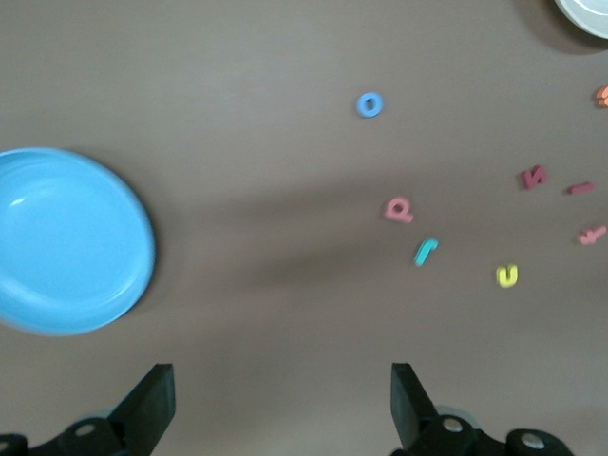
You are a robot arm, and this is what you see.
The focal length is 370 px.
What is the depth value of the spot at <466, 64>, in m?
0.391 m
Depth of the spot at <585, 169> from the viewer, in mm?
435 mm
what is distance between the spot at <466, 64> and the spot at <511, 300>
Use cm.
29.4 cm
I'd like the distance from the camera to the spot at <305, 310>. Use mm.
444 mm
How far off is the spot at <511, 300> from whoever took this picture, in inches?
18.5 in
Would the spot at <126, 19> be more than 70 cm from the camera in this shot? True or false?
false
